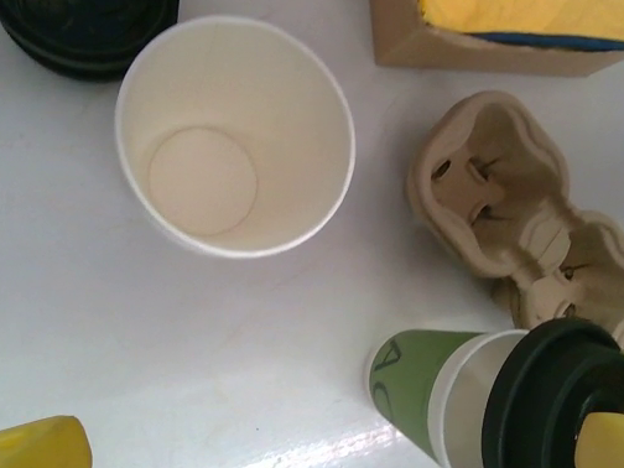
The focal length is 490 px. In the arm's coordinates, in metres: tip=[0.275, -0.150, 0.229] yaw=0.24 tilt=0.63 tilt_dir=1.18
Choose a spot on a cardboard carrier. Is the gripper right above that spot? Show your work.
Cardboard carrier: pixel (528, 217)
Spot straight below the gripper: (191, 336)
Gap right in the picture ≈ 0.211 m
Gap up in the picture ≈ 0.072 m
Picture right, in the arm's axes = (cos(yaw), sin(yaw)) = (cos(0.24), sin(0.24)) = (0.971, 0.238)
Picture up, in the arm's axes = (-sin(yaw), cos(yaw)) = (-0.238, 0.971)
Move = gap right × picture right + gap up × picture up = 0.211 × (0.971, 0.238) + 0.072 × (-0.238, 0.971) = (0.188, 0.120) m
New position = tip + move = (0.275, -0.150) + (0.188, 0.120) = (0.463, -0.030) m
Distance to move = √(0.188² + 0.120²) = 0.223 m
Lined up (within 0.02 m)? 0.223 ≥ 0.02, so no
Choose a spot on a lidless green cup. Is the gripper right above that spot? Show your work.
Lidless green cup: pixel (416, 385)
Spot straight below the gripper: (191, 336)
Gap right in the picture ≈ 0.108 m
Gap up in the picture ≈ -0.025 m
Picture right, in the arm's axes = (cos(yaw), sin(yaw)) = (cos(0.24), sin(0.24)) = (0.971, 0.238)
Picture up, in the arm's axes = (-sin(yaw), cos(yaw)) = (-0.238, 0.971)
Move = gap right × picture right + gap up × picture up = 0.108 × (0.971, 0.238) + (-0.025) × (-0.238, 0.971) = (0.111, 0.001) m
New position = tip + move = (0.275, -0.150) + (0.111, 0.001) = (0.386, -0.149) m
Distance to move = √(0.111² + 0.001²) = 0.111 m
Lined up (within 0.02 m)? 0.111 ≥ 0.02, so no
